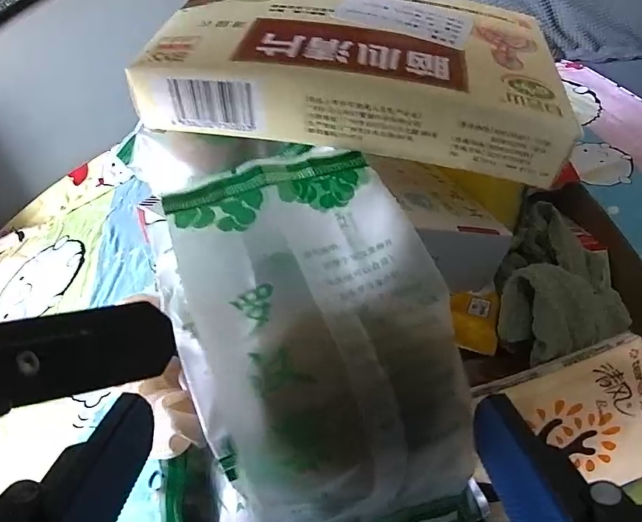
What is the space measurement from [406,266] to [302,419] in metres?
0.047

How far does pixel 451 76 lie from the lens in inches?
4.59

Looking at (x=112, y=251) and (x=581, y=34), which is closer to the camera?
(x=112, y=251)

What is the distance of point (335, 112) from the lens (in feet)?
0.392

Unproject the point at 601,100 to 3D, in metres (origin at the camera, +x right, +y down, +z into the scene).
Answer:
(0.360, -0.209, 0.472)

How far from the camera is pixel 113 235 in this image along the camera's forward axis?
0.509 m

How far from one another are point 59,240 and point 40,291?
98mm

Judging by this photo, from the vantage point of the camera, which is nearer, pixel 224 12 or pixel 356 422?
pixel 356 422

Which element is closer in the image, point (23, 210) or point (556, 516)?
point (556, 516)

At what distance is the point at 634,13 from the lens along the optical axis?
54.6 centimetres

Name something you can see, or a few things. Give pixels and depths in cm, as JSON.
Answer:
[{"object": "translucent green-printed bag", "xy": [321, 372], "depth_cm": 10.9}, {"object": "cream medicine box", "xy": [351, 85], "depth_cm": 11.4}]

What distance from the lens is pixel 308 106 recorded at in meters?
0.119

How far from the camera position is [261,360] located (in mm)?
108

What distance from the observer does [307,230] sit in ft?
0.372

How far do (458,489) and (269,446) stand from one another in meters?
0.061

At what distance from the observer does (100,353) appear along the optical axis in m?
0.092

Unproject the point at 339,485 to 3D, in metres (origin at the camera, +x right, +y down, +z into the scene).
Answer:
(0.005, 0.060, 0.110)

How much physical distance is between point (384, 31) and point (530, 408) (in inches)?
5.12
